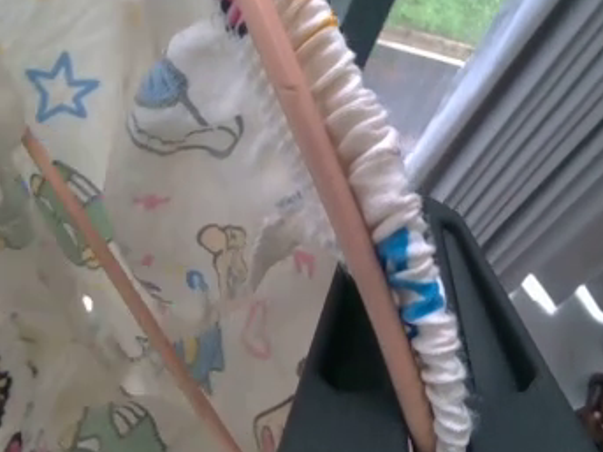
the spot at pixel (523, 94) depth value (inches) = 33.6
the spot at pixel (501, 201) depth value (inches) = 42.2
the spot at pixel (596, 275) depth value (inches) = 52.7
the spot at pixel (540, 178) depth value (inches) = 39.6
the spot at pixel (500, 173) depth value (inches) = 39.6
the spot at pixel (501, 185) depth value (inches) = 40.7
